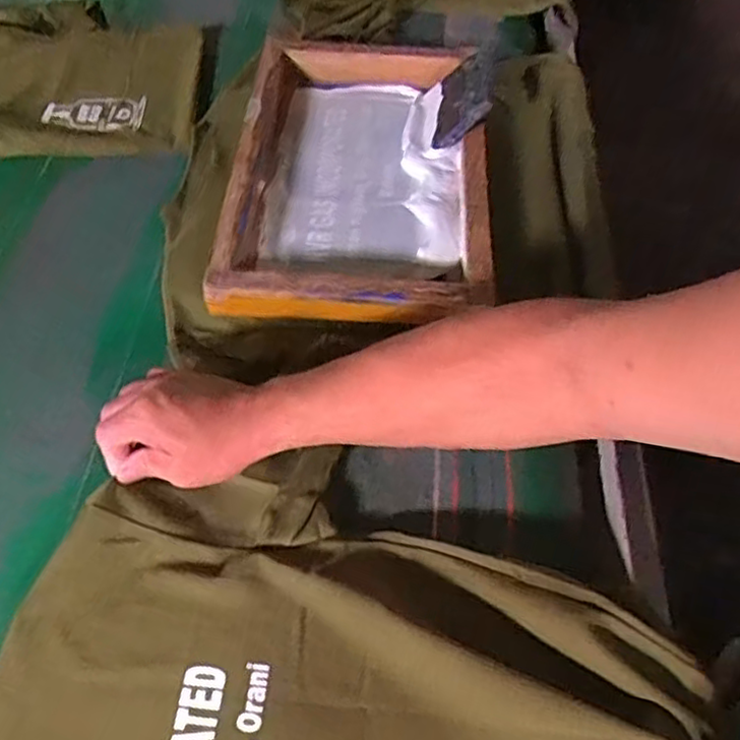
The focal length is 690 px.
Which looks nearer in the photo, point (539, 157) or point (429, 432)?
point (429, 432)

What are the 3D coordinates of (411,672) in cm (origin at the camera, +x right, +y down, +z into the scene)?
(2.9, 21.2, 48.6)

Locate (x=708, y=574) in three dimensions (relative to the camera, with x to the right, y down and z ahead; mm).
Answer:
(344, 208, 705)

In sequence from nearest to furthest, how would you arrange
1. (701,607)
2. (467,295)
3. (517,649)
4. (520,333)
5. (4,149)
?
(520,333) → (517,649) → (467,295) → (701,607) → (4,149)

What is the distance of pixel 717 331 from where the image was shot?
34.0 centimetres

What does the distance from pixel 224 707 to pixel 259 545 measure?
0.119 metres

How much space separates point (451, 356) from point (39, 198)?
56.9cm

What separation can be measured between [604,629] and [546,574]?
53mm

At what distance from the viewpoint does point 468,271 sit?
697 millimetres

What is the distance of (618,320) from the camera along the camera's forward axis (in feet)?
1.341

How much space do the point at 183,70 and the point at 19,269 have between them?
0.366 meters

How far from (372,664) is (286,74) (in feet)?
2.359

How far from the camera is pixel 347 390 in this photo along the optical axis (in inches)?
19.41

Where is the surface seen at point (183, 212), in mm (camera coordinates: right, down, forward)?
(-199, -167, 740)

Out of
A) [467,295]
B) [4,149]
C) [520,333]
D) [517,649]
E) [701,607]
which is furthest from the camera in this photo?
[4,149]

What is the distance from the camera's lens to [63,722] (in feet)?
1.527

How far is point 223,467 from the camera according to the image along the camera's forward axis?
0.521 meters

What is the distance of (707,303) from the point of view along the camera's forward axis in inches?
14.20

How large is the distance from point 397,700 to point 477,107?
0.601 meters

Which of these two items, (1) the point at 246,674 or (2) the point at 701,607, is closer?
(1) the point at 246,674

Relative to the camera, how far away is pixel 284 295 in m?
0.647

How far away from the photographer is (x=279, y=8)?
101.7cm
